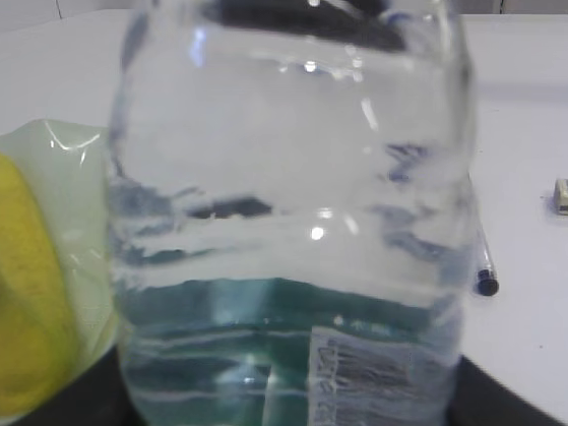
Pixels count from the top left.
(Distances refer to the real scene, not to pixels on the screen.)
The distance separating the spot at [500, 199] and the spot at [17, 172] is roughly 28.7 centimetres.
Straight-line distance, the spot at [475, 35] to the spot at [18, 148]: 59.4 centimetres.
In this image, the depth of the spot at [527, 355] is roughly 21.0 centimetres.
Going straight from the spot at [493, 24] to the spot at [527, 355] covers 64.4 centimetres.
